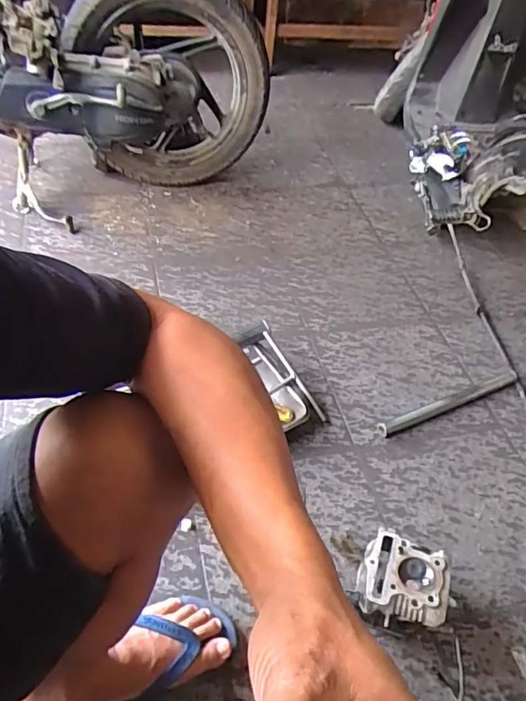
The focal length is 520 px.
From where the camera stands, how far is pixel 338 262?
4.227 feet

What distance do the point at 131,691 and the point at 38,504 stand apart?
36.9 cm

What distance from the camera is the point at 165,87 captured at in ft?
3.90

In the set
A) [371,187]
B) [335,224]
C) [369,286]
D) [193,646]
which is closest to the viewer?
[193,646]

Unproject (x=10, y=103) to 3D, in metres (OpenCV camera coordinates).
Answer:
(-0.509, -0.496, 1.084)

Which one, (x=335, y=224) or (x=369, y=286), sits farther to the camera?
(x=335, y=224)

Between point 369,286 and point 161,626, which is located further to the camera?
point 369,286

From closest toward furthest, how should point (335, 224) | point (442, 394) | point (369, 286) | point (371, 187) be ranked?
1. point (442, 394)
2. point (369, 286)
3. point (335, 224)
4. point (371, 187)

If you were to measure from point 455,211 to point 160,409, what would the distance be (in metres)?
1.01

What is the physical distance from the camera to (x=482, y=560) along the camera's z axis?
2.577 ft

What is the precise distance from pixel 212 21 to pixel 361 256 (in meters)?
0.62

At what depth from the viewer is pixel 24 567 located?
34.5 centimetres

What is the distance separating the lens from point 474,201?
1189 millimetres

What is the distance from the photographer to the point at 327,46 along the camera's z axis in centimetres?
216.7

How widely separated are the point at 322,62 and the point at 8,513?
2308mm

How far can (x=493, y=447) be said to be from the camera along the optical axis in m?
0.94

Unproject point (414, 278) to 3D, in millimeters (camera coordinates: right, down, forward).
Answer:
(366, -171, 1272)

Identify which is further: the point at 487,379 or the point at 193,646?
the point at 487,379

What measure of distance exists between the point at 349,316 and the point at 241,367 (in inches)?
32.72

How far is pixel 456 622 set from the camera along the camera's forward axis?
2.336 feet

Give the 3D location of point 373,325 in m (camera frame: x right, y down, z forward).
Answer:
(0.242, -0.053, 1.150)

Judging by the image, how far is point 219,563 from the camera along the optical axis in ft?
2.45

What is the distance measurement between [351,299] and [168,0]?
728 millimetres
